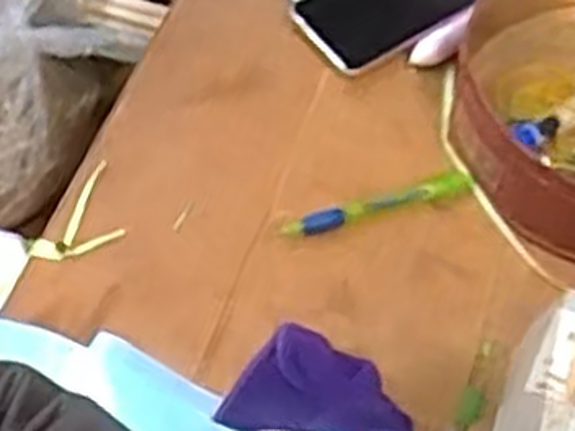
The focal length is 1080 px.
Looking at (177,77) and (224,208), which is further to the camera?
(177,77)

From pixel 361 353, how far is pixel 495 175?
0.166 m

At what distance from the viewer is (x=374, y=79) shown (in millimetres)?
826

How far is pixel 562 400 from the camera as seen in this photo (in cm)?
48.2

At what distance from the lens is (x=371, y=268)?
2.350 ft

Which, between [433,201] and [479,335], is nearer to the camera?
[479,335]

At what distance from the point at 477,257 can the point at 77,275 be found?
264mm

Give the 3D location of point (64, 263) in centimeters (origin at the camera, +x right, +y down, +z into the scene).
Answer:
(-14.4, 3.1, 69.2)

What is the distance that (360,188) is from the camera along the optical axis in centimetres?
74.4

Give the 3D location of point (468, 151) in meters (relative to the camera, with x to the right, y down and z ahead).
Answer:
(0.125, -0.045, 0.768)

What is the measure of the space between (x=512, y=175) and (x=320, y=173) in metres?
0.127

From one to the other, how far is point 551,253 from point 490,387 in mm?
116

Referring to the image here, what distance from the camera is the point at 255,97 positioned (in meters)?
0.805

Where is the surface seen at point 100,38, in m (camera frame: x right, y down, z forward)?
(-0.277, -0.263, 1.589)

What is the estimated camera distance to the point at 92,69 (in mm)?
1823

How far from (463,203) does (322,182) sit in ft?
0.324

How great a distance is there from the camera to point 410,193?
0.754 metres

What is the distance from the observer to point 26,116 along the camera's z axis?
159.4 centimetres

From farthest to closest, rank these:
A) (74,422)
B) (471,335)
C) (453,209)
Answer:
(453,209)
(471,335)
(74,422)

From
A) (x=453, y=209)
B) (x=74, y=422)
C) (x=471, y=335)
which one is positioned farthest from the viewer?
(x=453, y=209)

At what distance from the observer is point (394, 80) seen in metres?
0.826

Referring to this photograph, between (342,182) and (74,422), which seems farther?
(342,182)

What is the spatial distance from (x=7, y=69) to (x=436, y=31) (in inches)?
33.41
